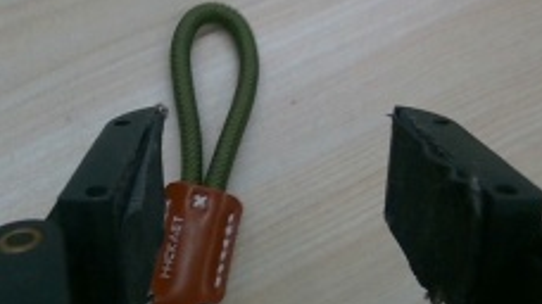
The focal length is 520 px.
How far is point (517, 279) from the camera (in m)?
0.074
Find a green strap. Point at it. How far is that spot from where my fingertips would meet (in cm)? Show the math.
Where the fingertips would meet: pixel (279, 143), depth ≈ 11.4 cm
Green strap: pixel (212, 13), depth ≈ 17.8 cm
Forward = object depth - fingertip depth = 17.8 - 11.4 = 6.4 cm
Right of the fingertips ≈ -1.7 cm
Down from the fingertips ≈ -4.1 cm
Total distance = √(forward² + right² + down²) = √(6.4² + (-1.7)² + (-4.1)²) = 7.8 cm
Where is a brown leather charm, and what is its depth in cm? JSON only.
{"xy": [203, 207], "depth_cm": 15.3}
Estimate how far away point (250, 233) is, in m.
0.164
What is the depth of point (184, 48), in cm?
17.4
